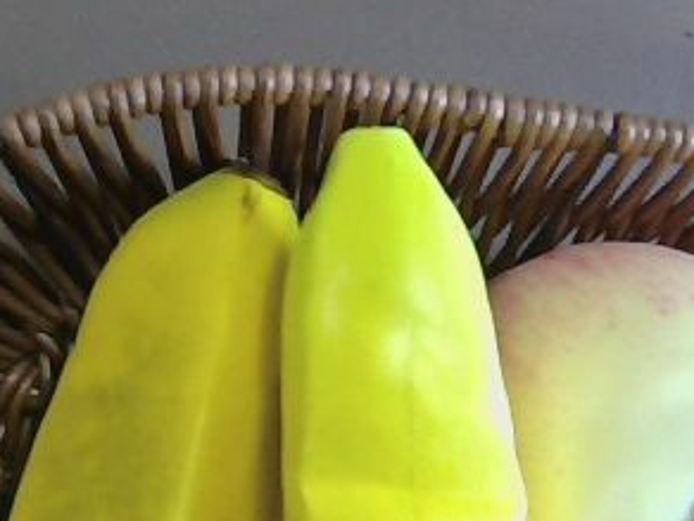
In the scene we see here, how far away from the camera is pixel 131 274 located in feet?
0.580

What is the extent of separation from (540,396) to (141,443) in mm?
64

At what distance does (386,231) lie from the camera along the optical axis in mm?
158

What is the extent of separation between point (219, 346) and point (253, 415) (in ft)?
0.038

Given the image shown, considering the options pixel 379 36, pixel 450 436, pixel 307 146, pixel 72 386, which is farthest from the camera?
pixel 379 36

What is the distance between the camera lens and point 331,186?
16.8 cm

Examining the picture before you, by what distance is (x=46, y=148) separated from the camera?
18.8 centimetres

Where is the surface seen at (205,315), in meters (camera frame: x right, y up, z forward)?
(-0.021, -0.008, 0.165)

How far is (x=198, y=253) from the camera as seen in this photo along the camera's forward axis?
6.77 inches

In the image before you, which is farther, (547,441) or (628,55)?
(628,55)

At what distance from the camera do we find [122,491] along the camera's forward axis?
0.159 metres

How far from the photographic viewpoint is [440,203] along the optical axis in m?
0.166

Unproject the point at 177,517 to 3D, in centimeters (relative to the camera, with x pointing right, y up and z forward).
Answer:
(-2.4, -3.7, 15.4)

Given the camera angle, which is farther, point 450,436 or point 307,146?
point 307,146

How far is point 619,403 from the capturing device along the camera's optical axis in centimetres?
17.5

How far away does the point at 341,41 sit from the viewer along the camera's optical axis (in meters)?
0.236

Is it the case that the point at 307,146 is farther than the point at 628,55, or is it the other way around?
the point at 628,55

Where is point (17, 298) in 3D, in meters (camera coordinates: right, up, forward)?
(-0.065, -0.008, 0.214)

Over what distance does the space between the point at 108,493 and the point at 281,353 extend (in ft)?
0.108

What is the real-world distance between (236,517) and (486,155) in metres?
0.086

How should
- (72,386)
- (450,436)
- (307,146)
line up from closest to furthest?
(450,436), (72,386), (307,146)

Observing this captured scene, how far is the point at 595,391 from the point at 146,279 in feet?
0.240

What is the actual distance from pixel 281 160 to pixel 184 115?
2.1 centimetres
